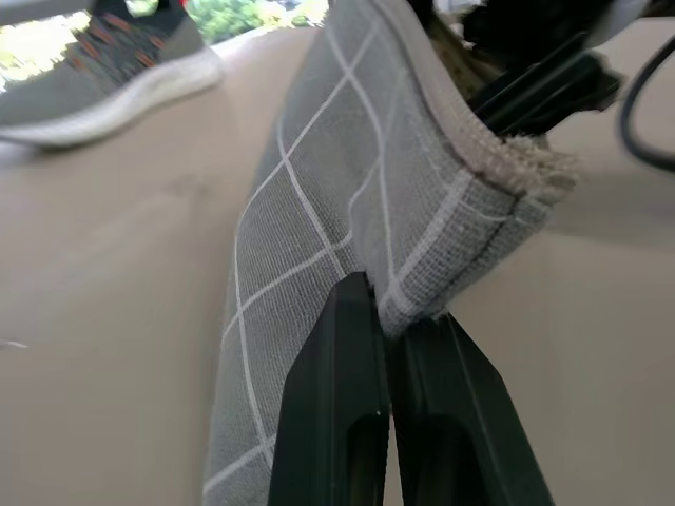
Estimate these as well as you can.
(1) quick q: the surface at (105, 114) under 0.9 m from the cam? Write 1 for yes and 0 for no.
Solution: 1
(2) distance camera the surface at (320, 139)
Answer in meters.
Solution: 0.130
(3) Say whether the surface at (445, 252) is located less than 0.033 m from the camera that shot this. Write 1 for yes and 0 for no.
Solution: 0
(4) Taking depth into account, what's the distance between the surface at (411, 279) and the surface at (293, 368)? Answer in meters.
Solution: 0.023
